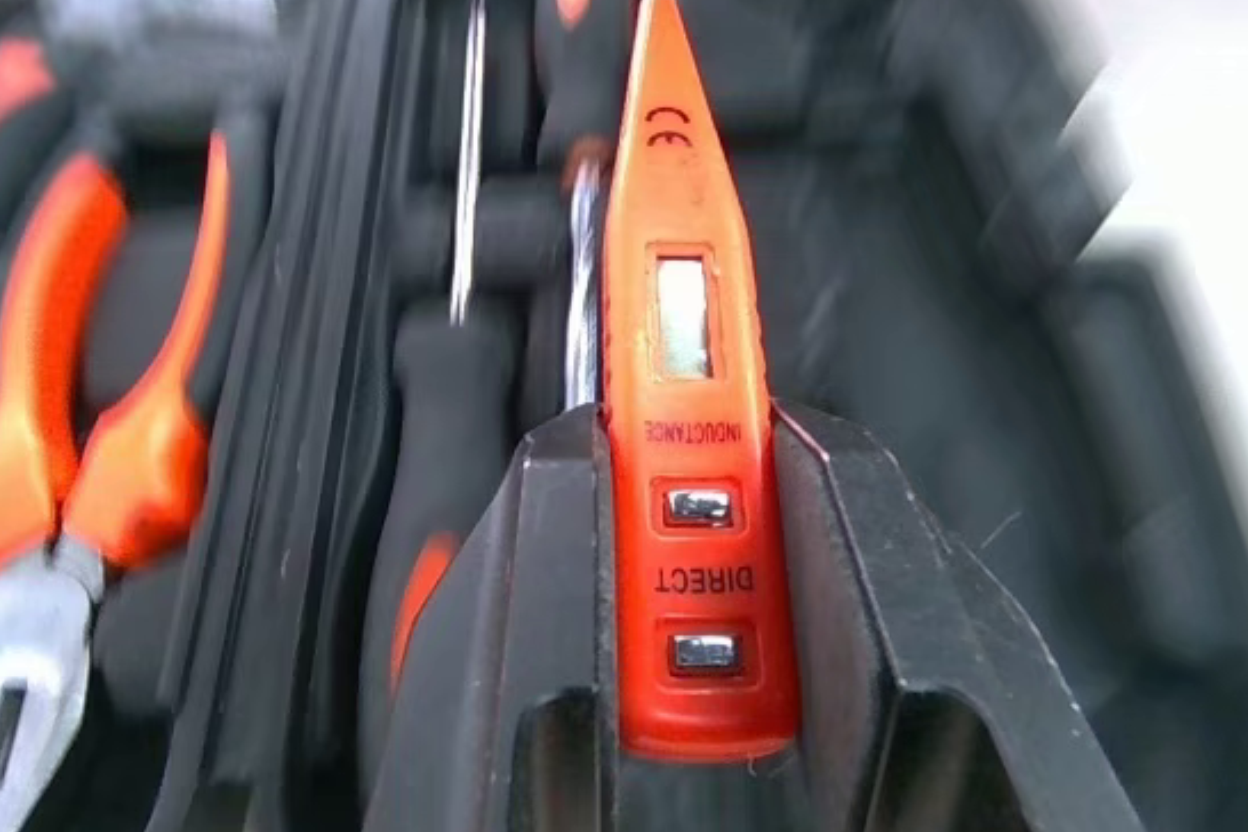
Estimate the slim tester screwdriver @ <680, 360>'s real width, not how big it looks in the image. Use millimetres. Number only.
16
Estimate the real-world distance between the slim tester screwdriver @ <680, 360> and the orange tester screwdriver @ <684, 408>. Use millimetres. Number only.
6
